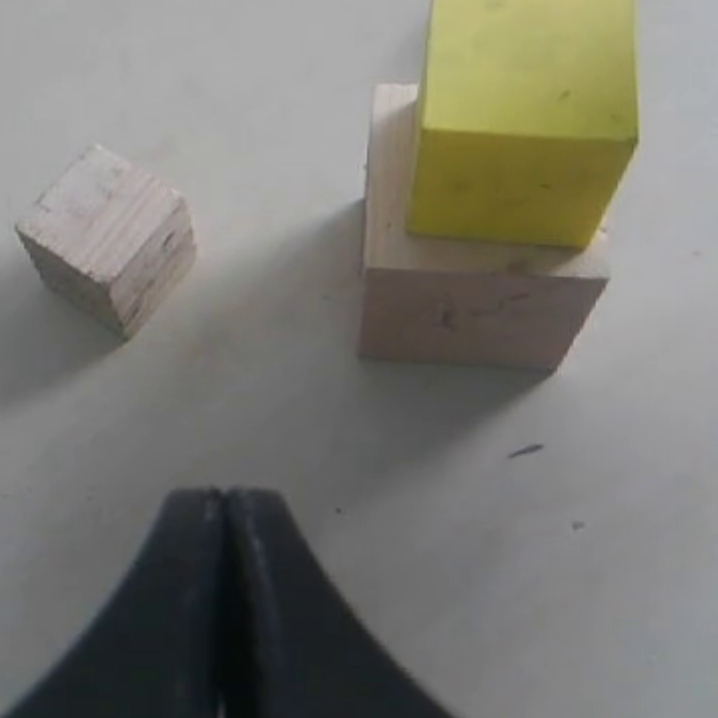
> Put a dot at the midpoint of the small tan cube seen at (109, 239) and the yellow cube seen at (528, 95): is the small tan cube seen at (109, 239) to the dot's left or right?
left
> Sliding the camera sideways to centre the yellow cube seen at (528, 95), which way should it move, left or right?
right
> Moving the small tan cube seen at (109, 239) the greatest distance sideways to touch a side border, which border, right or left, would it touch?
right
